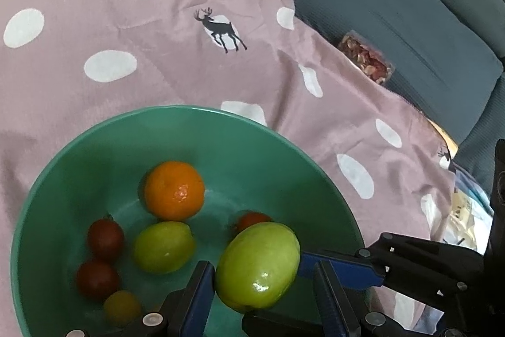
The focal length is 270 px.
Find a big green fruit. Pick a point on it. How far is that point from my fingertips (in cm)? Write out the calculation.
Where the fingertips would meet: at (265, 267), depth ≈ 13.1 cm
Big green fruit: at (257, 268), depth ≈ 10.8 cm
Forward = object depth - fingertip depth = 10.8 - 13.1 = -2.3 cm
Right of the fingertips ≈ -0.3 cm
Down from the fingertips ≈ -0.5 cm
Total distance = √(forward² + right² + down²) = √((-2.3)² + (-0.3)² + (-0.5)²) = 2.4 cm
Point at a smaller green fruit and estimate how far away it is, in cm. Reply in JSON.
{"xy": [163, 248], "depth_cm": 16.7}
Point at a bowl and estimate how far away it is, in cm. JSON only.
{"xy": [249, 168], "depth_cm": 21.3}
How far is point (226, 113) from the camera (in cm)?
18.4
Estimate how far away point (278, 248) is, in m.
0.119
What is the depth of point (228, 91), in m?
0.322
